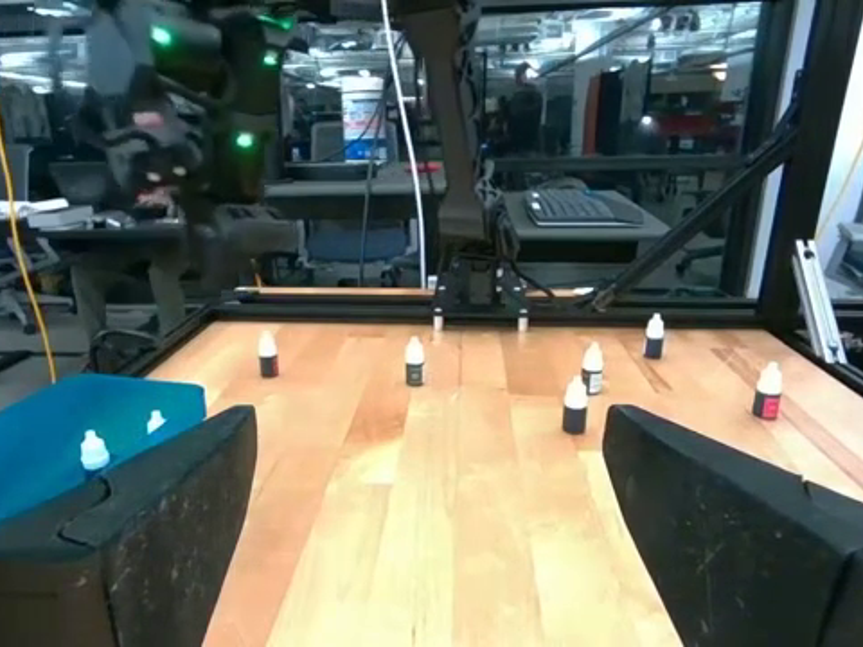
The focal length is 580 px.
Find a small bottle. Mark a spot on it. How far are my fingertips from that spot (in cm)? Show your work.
Where the fingertips would meet: pixel (438, 430), depth ≈ 11.0 cm
Small bottle: pixel (768, 389), depth ≈ 49.8 cm
Ahead = object depth - fingertip depth = 49.8 - 11.0 = 38.8 cm
Right of the fingertips ≈ 32.1 cm
Down from the fingertips ≈ 3.3 cm
Distance = sqrt(ahead^2 + right^2 + down^2) = sqrt(38.8^2 + 32.1^2 + 3.3^2) = 50.5 cm
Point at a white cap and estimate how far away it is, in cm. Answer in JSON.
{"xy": [94, 450], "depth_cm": 41.0}
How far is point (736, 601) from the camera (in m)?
0.073
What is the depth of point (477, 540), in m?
0.364
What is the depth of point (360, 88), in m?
1.411
